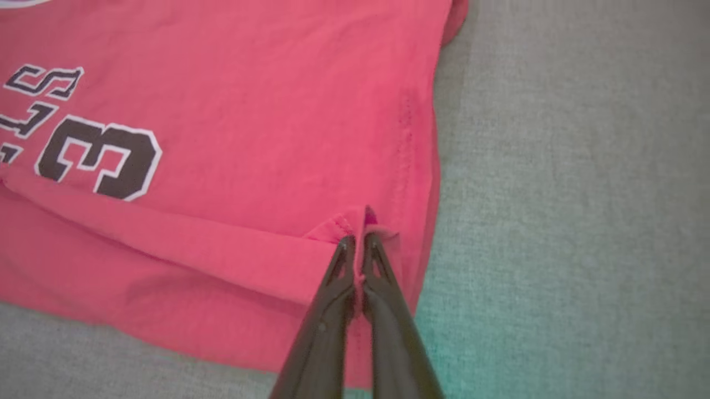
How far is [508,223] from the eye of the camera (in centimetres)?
12.5

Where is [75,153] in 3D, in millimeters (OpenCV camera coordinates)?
(-157, -38, 146)

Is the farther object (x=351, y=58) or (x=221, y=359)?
(x=351, y=58)

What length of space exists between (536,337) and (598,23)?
0.604ft

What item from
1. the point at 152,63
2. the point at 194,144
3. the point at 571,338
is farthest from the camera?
the point at 152,63

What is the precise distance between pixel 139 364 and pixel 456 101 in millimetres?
203

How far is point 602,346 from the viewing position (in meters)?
0.112

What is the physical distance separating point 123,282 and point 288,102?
0.120m

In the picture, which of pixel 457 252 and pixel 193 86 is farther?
pixel 193 86

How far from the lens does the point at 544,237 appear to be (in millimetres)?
123

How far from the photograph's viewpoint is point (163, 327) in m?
0.125

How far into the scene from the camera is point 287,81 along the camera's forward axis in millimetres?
149

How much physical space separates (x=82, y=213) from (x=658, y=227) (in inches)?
10.88

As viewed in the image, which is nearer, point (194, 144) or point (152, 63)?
point (194, 144)

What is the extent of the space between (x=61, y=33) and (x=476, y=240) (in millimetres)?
307

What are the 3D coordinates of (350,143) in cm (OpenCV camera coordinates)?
(-0.2, -3.9, 13.5)

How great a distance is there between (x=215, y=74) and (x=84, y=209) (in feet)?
0.323

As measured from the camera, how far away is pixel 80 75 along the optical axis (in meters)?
0.163

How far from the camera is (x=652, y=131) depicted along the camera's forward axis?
132 mm

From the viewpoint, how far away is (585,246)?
0.121m

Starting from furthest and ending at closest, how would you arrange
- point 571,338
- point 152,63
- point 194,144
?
point 152,63 > point 194,144 > point 571,338

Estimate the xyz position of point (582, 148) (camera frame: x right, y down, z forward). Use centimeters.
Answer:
(11.2, -3.6, 13.1)

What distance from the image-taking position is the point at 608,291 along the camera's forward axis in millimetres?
116
